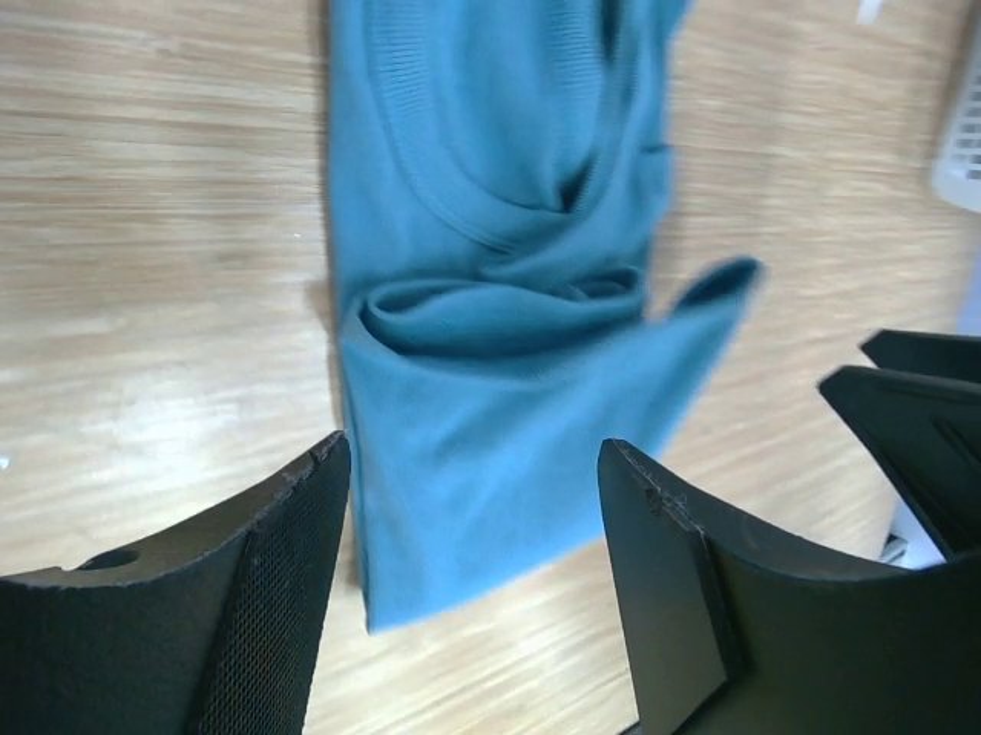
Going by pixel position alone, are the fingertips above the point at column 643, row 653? yes
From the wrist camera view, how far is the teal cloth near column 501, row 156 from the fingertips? 0.125 m
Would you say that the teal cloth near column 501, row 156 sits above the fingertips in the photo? yes
